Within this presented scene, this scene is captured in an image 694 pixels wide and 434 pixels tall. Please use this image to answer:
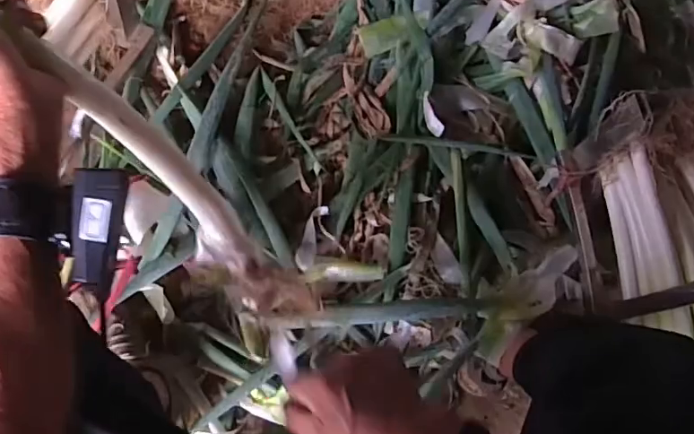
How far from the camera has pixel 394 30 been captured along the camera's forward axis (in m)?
0.892

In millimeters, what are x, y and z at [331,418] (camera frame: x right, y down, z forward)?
(-5, 148, 391)

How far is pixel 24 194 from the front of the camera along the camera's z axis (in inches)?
10.86

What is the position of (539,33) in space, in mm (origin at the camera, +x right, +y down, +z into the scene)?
(335, -285, 844)

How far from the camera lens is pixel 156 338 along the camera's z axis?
80.4cm

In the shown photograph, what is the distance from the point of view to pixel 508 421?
0.831 metres

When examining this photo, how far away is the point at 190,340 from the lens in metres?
0.785

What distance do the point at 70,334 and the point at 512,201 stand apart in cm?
72.1

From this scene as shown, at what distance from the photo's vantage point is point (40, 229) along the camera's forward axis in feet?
0.925

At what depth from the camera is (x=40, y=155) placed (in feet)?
0.956

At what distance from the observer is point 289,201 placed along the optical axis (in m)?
0.873

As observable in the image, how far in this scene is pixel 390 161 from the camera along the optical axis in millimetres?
851

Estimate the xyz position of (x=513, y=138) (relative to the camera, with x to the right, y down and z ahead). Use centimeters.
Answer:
(28.7, -12.3, 89.9)
